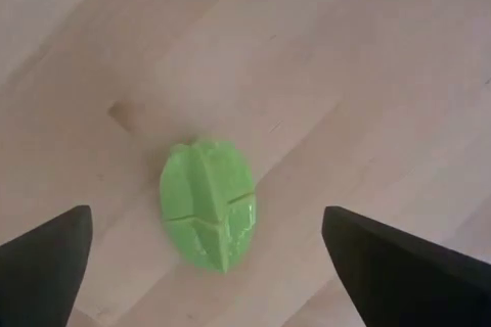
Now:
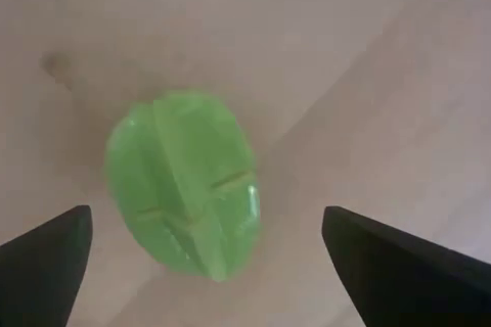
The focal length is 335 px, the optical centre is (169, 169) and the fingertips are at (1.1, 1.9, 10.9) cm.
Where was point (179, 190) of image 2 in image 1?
[213, 200]
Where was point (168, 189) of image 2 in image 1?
[205, 201]
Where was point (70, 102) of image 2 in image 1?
[129, 141]
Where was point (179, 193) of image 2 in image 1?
[213, 202]
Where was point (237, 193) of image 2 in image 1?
[242, 209]
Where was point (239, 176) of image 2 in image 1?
[244, 197]
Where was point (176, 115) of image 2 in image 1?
[207, 154]
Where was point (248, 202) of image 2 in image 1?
[248, 215]
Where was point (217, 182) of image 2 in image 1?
[231, 200]
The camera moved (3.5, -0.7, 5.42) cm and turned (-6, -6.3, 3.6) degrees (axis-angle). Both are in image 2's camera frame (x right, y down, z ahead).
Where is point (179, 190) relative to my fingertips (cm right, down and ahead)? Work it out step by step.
Same point in image 1: (213, 200)
Lens distortion: small
With the camera's turn undone = (213, 200) rotated by (6, 6.3, -3.6) degrees = (252, 161)
Disparity in x = 252 - 179 = 73 px
Pixels from centre = 252 - 169 = 83 px
Depth = (focal length * move right - pixels from centre * move ahead) / disparity = (335 * 3.5 - 83 * 5.42) / 73 = (1172.5 - 449.86) / 73 = 722.64 / 73 = 9.9 cm
Right of the camera = (x - centre x) * depth / focal length = (179 - 169) * 9.9 / 335 = 0.3 cm
Down from the camera = (y - centre y) * depth / focal length = (190 - 169) * 9.9 / 335 = 0.6 cm
Offset = (right, down, depth) - fingertips = (0.3, 0.6, 9.9) - (1.1, 1.9, 10.9) = (-0.8, -1.3, -1.0) cm
Is that point where the fingertips would close? maybe
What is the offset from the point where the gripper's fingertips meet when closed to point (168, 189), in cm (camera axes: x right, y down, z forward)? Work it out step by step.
Same point in image 1: (205, 201)
Lens distortion: small
With the camera's turn undone = (205, 201) rotated by (6, 6.3, -3.6) degrees = (244, 163)
Disparity in x = 244 - 168 = 76 px
Pixels from centre = 244 - 169 = 75 px
Depth = (focal length * move right - pixels from centre * move ahead) / disparity = (335 * 3.5 - 75 * 5.42) / 76 = (1172.5 - 406.5) / 76 = 766 / 76 = 10.1 cm
Right of the camera = (x - centre x) * depth / focal length = (168 - 169) * 10.1 / 335 = 0.0 cm
Down from the camera = (y - centre y) * depth / focal length = (189 - 169) * 10.1 / 335 = 0.6 cm
Offset = (right, down, depth) - fingertips = (0.0, 0.6, 10.1) - (1.1, 1.9, 10.9) = (-1.1, -1.3, -0.8) cm
Is that point where the fingertips would close? maybe
